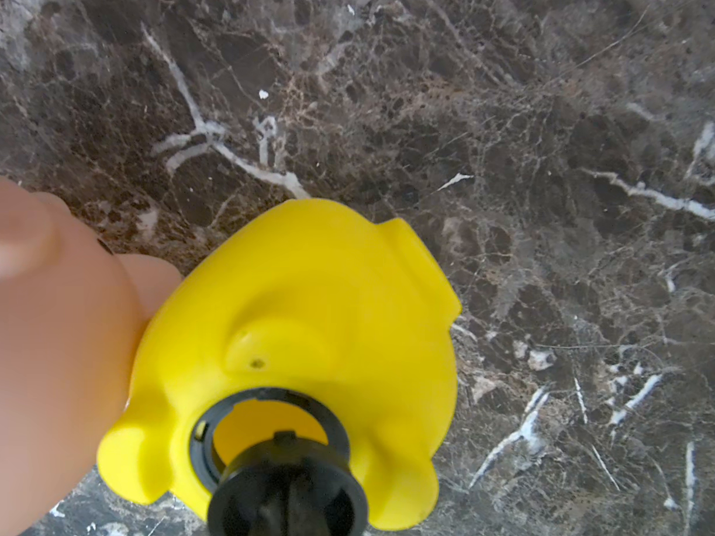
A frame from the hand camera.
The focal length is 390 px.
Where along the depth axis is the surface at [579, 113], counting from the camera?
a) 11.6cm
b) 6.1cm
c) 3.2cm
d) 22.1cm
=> d
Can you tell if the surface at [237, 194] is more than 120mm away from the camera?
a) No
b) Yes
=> b
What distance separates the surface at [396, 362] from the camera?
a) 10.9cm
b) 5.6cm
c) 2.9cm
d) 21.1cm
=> a
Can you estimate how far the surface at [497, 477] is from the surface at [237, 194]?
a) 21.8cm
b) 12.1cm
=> a
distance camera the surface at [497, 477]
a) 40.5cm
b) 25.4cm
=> b
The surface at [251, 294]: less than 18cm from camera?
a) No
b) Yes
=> b
